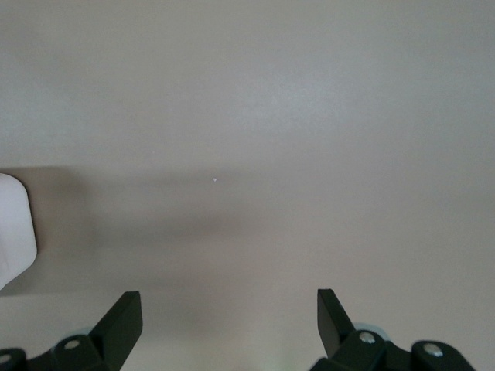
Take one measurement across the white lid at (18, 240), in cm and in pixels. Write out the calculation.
Actual span ~ 17.1 cm
Endpoints: (18, 180), (18, 274)
Apparent span = 274 - 180 = 94 px
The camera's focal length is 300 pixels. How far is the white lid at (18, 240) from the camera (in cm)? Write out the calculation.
Distance = focal length * actual span / apparent span = 300 * 17.1 / 94 = 54.6 cm
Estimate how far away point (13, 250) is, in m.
0.51
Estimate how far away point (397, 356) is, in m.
0.10
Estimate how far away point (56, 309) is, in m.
0.62
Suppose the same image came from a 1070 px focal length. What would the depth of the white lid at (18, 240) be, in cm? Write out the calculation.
Distance = focal length * actual span / apparent span = 1070 * 17.1 / 94 = 194.6 cm
